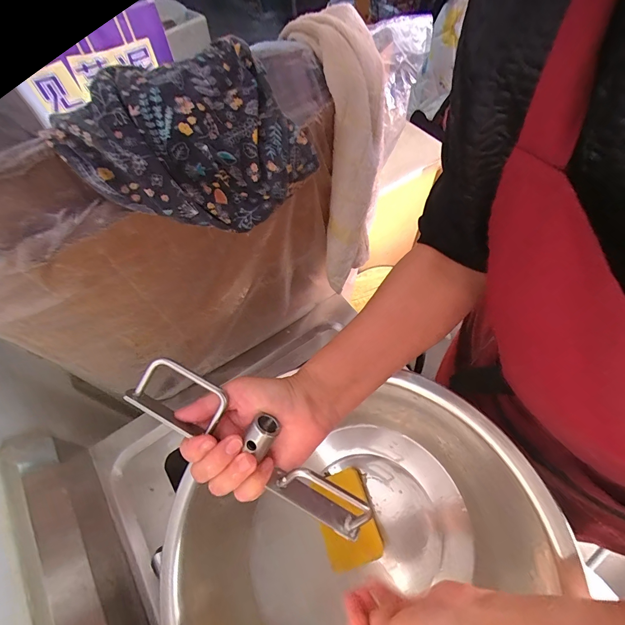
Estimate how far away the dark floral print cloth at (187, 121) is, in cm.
27.6
